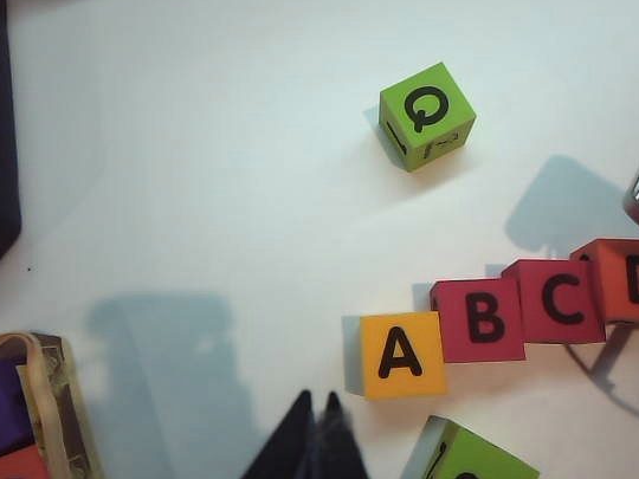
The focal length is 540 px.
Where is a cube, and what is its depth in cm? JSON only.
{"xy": [557, 299], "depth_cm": 34.1}
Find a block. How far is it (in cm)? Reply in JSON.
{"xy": [426, 116], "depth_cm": 37.9}
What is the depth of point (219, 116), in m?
0.44
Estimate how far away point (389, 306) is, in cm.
38.9
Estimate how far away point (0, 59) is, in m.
0.43
